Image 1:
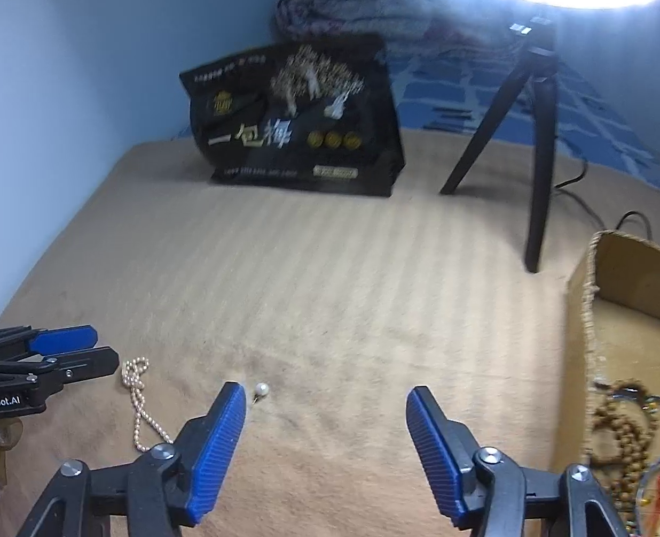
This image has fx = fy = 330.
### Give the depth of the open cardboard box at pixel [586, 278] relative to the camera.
roughly 152 mm

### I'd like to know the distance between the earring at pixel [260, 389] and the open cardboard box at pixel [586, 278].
roughly 219 mm

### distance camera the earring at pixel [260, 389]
roughly 204 mm

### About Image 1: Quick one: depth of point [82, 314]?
roughly 284 mm

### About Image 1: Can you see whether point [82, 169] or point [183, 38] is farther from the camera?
point [183, 38]

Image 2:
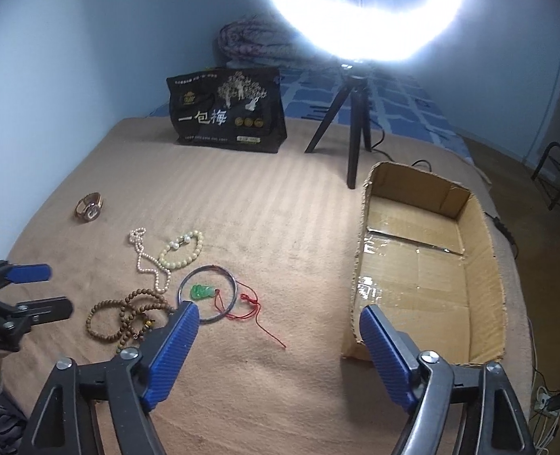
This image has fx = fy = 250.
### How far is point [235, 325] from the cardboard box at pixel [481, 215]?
roughly 346 mm

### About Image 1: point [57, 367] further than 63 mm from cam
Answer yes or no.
yes

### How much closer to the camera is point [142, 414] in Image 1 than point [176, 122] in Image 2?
262 mm

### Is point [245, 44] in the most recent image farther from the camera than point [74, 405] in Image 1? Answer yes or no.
yes

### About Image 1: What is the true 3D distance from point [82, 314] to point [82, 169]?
roughly 343 mm

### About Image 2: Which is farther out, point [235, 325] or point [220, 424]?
point [235, 325]

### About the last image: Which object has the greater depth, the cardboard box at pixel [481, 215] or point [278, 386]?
the cardboard box at pixel [481, 215]

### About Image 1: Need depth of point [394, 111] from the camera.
roughly 280 mm

